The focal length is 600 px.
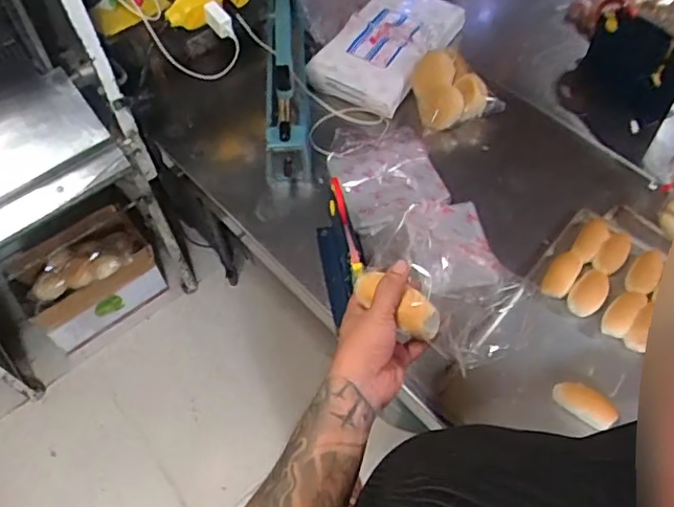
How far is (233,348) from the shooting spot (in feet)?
5.38

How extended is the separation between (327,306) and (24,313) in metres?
1.00

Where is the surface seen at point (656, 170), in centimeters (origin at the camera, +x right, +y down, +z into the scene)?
(53.7, -14.0, 100.4)

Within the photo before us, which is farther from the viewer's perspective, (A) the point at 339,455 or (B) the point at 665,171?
(B) the point at 665,171

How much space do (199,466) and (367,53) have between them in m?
1.04

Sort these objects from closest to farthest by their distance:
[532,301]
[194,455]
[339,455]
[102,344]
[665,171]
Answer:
[339,455]
[532,301]
[665,171]
[194,455]
[102,344]

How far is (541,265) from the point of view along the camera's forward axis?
35.94 inches

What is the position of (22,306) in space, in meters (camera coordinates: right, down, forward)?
(-0.812, 0.136, 1.543)

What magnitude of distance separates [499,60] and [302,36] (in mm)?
398

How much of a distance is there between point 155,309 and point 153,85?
70.0cm

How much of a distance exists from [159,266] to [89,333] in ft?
0.85

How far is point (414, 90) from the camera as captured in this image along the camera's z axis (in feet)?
3.55

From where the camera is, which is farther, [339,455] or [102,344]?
[102,344]

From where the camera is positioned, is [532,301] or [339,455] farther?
[532,301]

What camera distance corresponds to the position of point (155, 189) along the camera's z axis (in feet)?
4.33

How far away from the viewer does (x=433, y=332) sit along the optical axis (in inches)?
22.66

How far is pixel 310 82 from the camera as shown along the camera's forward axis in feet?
3.64

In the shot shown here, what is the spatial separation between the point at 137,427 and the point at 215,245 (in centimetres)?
49.9

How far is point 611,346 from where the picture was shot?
84.9 cm

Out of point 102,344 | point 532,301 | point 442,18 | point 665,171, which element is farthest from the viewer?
point 102,344

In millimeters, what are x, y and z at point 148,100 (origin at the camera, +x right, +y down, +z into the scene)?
(-321, -260, 1014)

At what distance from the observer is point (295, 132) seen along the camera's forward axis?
1007 mm

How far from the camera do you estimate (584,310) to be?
34.42 inches
